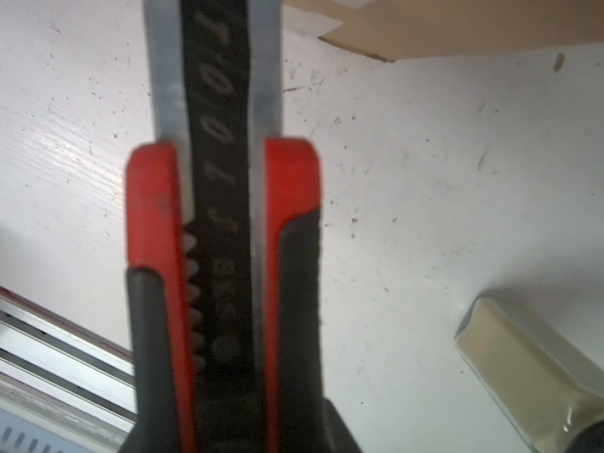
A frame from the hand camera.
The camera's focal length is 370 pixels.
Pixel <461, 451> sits 32.5 cm from the camera.
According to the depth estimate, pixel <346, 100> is 21.9 cm from the camera.
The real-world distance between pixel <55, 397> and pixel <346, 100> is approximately 29.4 cm.
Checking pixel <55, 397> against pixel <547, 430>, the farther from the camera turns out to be pixel <55, 397>.
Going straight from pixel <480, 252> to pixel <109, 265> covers 24.6 cm.
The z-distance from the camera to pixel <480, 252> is 26.4 cm.
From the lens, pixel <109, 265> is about 23.5 cm away.
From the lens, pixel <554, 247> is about 26.9 cm away.
